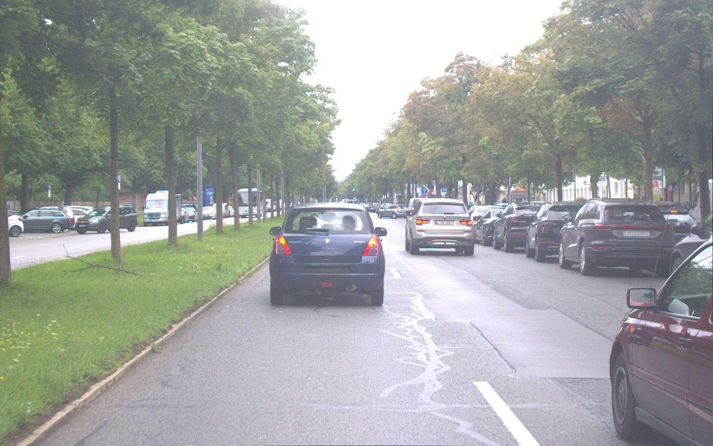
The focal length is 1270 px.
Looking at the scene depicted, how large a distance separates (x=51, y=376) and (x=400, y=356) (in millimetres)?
4282

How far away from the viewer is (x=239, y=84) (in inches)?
1021

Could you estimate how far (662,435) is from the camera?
7271 millimetres

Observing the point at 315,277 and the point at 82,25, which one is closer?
the point at 315,277

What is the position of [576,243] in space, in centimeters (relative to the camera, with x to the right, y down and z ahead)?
(520, 57, 2979)

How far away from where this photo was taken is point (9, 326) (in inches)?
517

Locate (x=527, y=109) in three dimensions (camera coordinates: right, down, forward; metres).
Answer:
(6.14, -3.83, 45.02)

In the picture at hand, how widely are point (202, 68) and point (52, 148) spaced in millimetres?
53826

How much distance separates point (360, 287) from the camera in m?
17.5

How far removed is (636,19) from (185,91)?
1044cm

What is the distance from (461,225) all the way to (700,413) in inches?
1157

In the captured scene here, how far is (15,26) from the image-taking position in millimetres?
13595

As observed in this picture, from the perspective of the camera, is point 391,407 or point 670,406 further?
point 391,407

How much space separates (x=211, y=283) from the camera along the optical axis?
20085mm

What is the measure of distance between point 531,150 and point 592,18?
26.0 meters

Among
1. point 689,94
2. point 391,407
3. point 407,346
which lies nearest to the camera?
point 391,407

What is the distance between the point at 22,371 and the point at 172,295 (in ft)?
26.7

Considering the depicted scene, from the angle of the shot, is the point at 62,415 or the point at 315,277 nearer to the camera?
the point at 62,415

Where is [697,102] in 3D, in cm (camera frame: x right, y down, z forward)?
(757, -253, 2801)

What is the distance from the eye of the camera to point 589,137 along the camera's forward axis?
44.5 meters

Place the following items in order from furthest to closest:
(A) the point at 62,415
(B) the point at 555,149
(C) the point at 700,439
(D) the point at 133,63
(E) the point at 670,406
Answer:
(B) the point at 555,149 > (D) the point at 133,63 > (A) the point at 62,415 > (E) the point at 670,406 > (C) the point at 700,439

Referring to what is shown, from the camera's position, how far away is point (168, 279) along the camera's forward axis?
68.7ft

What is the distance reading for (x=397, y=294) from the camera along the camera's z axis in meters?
20.8
